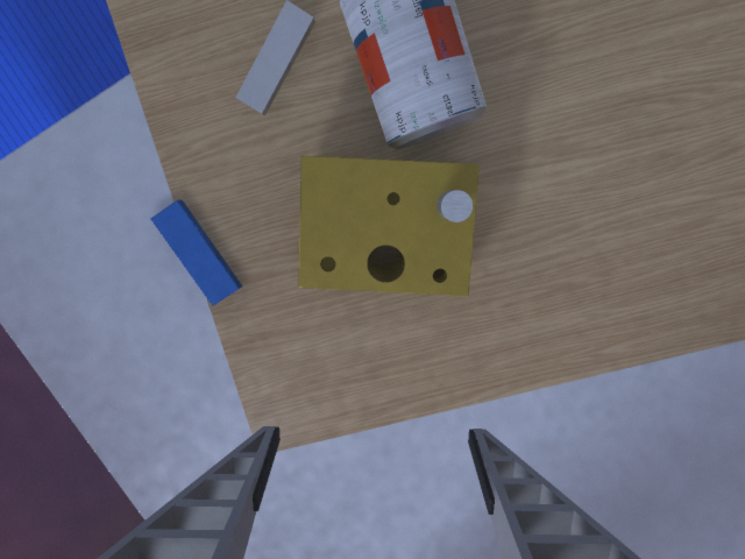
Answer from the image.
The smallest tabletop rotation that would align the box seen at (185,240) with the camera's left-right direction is 57°.
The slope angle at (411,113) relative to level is 27°.
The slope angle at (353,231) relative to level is 0°.
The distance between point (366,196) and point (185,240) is 16 cm.
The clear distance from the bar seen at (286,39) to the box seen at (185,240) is 9 cm.
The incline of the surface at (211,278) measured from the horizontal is 0°.
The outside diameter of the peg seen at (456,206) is 2 cm.
